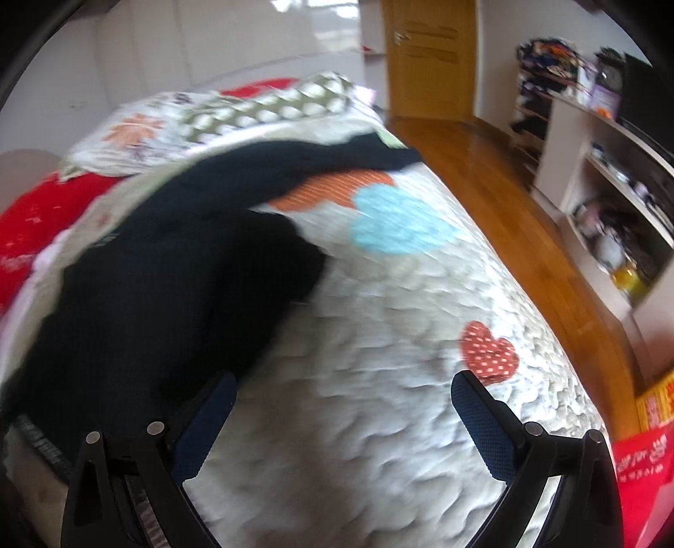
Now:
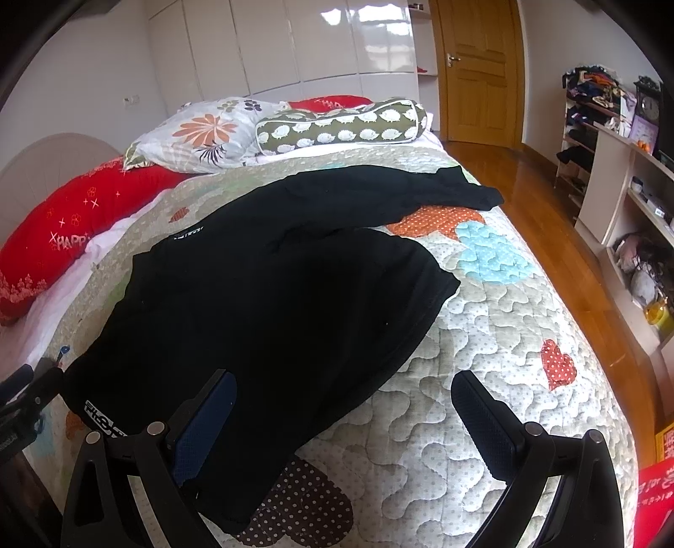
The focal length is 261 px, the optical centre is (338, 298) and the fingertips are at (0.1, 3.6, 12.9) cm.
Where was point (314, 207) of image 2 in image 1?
[204, 194]
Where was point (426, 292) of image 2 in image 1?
[281, 277]
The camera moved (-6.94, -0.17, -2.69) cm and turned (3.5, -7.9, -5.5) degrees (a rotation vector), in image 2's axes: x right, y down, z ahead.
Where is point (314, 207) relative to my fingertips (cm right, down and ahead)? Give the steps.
In image 1: (204, 194)
Lens distortion: too large to triangulate
Estimated depth ≈ 28.3 cm
Right of the camera ≈ -2.8 cm
Down from the camera ≈ -10.4 cm
From the fingertips = (right, down, depth) - fingertips = (-2.8, -10.4, 28.3) - (0.1, 3.6, 12.9) = (-2.9, -14.0, 15.4) cm
Would closing now pinch that exact spot? no
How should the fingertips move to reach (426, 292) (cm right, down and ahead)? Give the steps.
In image 1: (281, 277)
Lens distortion: small
Without the rotation = (281, 277) rotated by (-3.5, 7.9, 5.5) degrees = (319, 290)
Shift in x = 319 - 426 = -107 px
Pixels from centre = 319 - 338 = -19 px
Depth = (focal length × move right - pixels from centre × move ahead) / shift = (261 × (-6.94) - (-19) × (-2.69)) / (-107) = (-1811.34 - 51.11) / (-107) = -1862.45 / (-107) = 17.4 cm
Right of the camera ≈ 6.1 cm
Down from the camera ≈ -0.4 cm
From the fingertips = (right, down, depth) - fingertips = (6.1, -0.4, 17.4) - (0.1, 3.6, 12.9) = (6.0, -4.0, 4.5) cm
Would closing now pinch that exact spot? no
